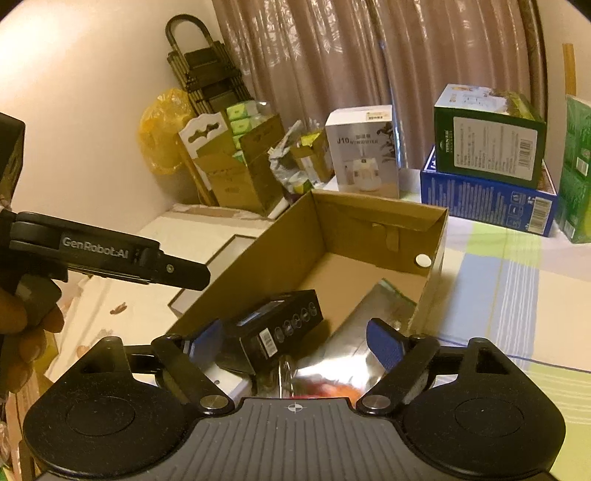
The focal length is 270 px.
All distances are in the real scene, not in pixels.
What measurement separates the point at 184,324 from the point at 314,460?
0.894 ft

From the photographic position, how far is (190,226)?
1.326 meters

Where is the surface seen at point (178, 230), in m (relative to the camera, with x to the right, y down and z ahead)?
(-0.601, -0.133, 1.337)

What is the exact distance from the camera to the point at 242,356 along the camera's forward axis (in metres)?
0.267

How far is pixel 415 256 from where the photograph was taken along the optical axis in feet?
1.249

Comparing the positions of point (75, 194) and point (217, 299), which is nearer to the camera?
point (217, 299)

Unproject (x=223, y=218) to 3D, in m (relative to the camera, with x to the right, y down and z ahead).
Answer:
(-0.342, -0.184, 1.290)

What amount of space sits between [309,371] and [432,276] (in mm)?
163

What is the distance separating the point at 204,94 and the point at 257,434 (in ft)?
6.123

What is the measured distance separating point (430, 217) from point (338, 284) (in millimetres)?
178

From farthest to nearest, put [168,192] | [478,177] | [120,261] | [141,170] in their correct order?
[168,192] → [141,170] → [478,177] → [120,261]

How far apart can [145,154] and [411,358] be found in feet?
5.433

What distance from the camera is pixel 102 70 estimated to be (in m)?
0.976

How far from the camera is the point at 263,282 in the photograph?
377 mm

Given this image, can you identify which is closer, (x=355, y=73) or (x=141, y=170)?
(x=355, y=73)

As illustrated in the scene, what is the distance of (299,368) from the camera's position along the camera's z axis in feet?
0.947

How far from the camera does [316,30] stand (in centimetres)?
115.4

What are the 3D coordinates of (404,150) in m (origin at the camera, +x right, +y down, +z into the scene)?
(0.628, -0.603, 1.411)

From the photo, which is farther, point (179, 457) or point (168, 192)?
point (168, 192)

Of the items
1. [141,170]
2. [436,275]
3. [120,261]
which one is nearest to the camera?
[120,261]

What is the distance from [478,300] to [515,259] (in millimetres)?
122

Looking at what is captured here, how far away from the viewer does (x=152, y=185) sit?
57.46 inches

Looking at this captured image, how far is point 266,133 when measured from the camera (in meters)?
1.212
